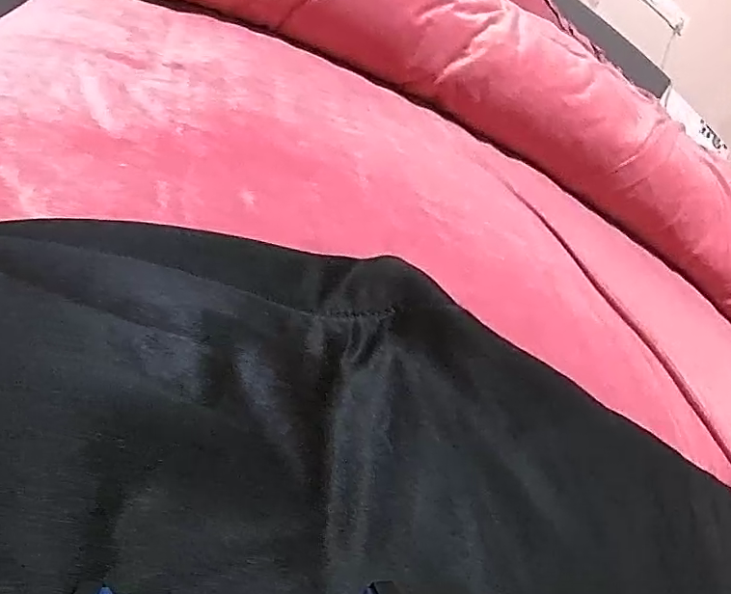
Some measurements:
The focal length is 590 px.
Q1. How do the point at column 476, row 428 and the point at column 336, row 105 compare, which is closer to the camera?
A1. point at column 476, row 428

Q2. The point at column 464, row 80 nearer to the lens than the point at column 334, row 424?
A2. nope

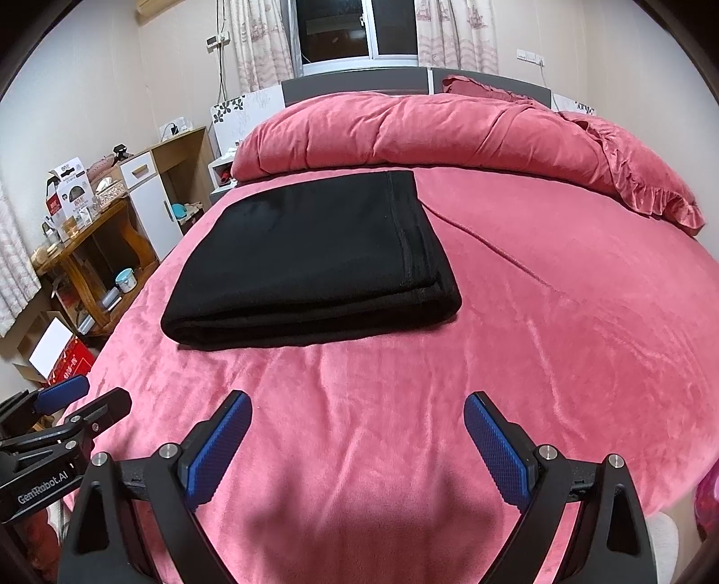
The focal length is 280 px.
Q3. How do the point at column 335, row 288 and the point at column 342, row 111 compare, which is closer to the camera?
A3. point at column 335, row 288

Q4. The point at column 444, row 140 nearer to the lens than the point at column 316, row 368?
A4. nope

